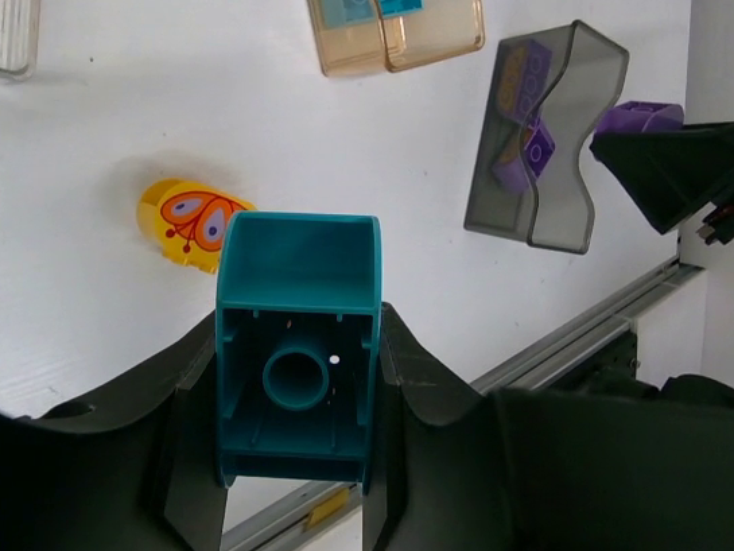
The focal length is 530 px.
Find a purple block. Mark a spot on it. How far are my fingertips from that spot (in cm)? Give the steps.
Where the fingertips would meet: pixel (292, 314), depth ≈ 14.9 cm
Purple block: pixel (521, 81), depth ≈ 39.6 cm
Forward = object depth - fingertip depth = 39.6 - 14.9 = 24.7 cm
Right of the fingertips ≈ 16.3 cm
Down from the fingertips ≈ -14.8 cm
Straight-line distance = √(forward² + right² + down²) = √(24.7² + 16.3² + (-14.8)²) = 33.1 cm
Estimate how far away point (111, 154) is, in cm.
26.8
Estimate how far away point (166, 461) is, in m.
0.09
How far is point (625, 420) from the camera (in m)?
0.03
